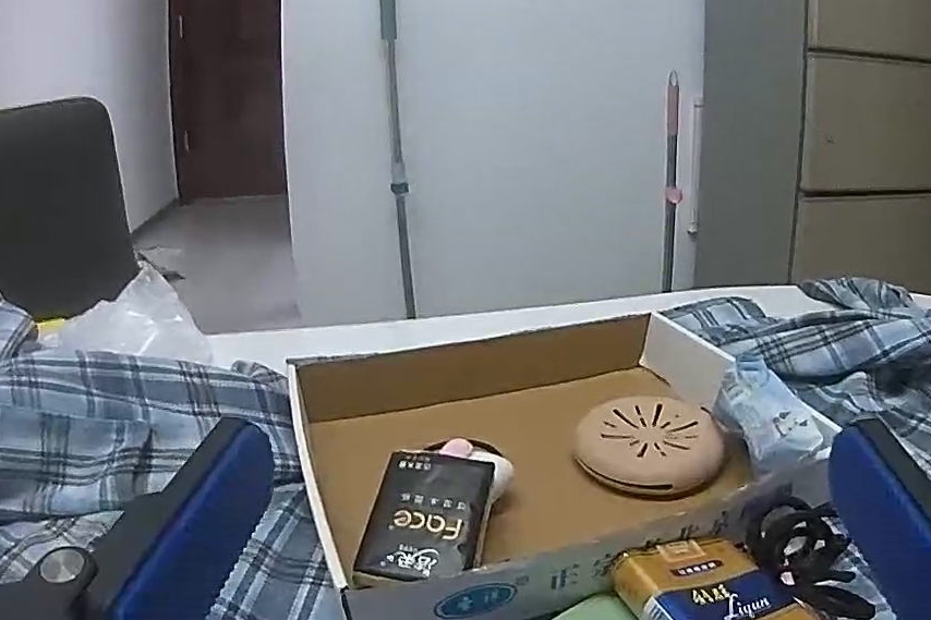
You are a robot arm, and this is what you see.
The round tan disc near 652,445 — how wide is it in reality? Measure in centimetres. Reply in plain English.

Side to side, the width of the round tan disc near 652,445 is about 7.9 cm.

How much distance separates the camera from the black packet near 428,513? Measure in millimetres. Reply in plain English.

The black packet near 428,513 lies at roughly 254 mm from the camera.

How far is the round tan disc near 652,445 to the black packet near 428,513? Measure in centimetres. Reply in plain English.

Taking depth into account, the round tan disc near 652,445 and the black packet near 428,513 are 13.5 cm apart.

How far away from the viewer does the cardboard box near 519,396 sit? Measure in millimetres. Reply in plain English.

Along the camera's viewing axis, the cardboard box near 519,396 is 412 mm out.

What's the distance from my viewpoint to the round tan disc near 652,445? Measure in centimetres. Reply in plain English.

The distance between the lens and the round tan disc near 652,445 is 34.1 cm.

